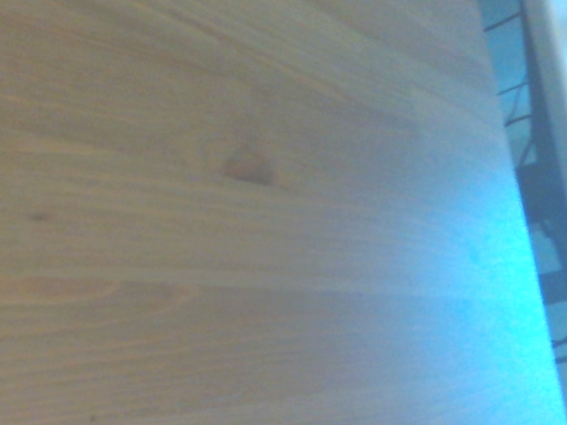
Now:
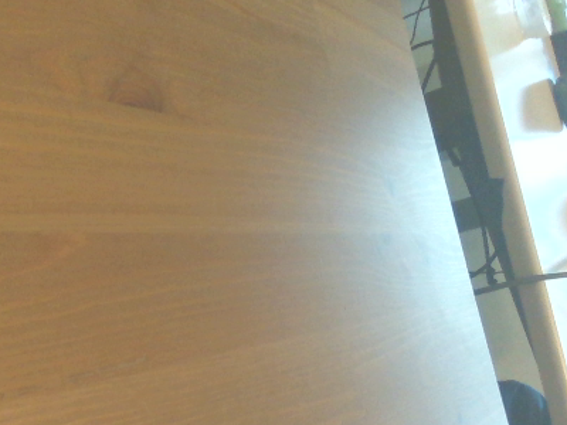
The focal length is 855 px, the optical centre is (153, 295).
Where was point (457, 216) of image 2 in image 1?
[544, 286]
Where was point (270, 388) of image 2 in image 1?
out of view
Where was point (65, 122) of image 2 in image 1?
[188, 193]
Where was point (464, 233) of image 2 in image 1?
[553, 304]
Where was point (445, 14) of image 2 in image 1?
[542, 92]
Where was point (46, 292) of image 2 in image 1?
[165, 332]
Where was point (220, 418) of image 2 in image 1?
out of view
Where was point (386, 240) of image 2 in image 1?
[467, 305]
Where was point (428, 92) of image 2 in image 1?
[523, 166]
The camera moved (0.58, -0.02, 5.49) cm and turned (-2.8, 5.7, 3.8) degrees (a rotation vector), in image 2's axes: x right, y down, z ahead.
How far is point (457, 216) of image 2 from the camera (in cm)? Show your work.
In image 1: (544, 286)
Lens distortion: small
With the camera's turn undone = (544, 286) rotated by (2.8, -5.7, -3.8) degrees = (443, 223)
Shift in x = 443 - 457 = -14 px
Pixels from centre = 443 - 153 = 290 px
Depth = (focal length × move right - pixels from centre × move ahead) / shift = (855 × 0.58 - 290 × 5.49) / (-14) = (495.9 - 1592.1) / (-14) = -1096.2 / (-14) = 78.3 cm
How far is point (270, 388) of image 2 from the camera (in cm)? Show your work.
In image 1: out of view, so can't triangulate
Depth by eye ≈ 34.2 cm
